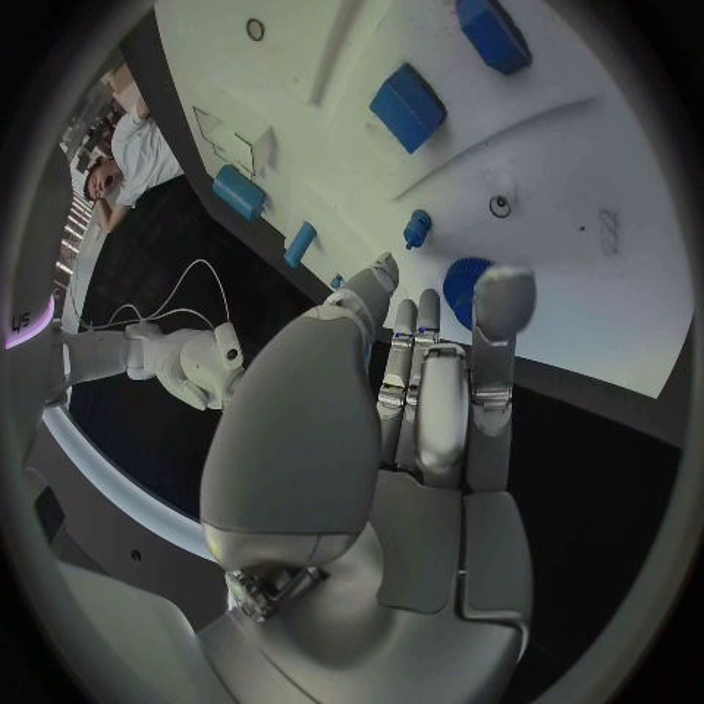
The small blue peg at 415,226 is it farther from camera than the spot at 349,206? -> no
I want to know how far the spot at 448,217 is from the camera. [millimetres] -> 101
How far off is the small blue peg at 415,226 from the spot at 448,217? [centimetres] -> 2.1
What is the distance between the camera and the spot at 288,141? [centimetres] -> 10.9
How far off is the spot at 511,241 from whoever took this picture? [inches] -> 3.2
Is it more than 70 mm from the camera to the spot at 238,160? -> yes
